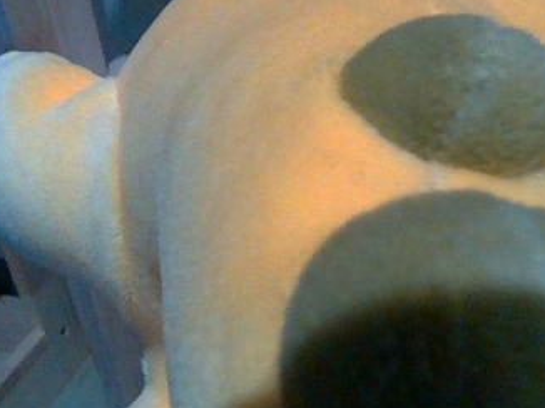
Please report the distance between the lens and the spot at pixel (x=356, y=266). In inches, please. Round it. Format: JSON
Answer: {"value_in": 3}
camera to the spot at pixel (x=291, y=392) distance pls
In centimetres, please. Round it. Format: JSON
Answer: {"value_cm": 7}
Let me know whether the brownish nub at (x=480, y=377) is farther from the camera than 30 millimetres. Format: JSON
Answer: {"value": true}
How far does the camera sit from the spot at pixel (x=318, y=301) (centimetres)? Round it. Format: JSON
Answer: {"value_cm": 7}
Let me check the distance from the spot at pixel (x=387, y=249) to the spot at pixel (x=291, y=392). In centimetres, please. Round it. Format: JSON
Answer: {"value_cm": 2}
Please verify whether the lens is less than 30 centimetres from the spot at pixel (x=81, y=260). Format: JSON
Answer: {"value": true}
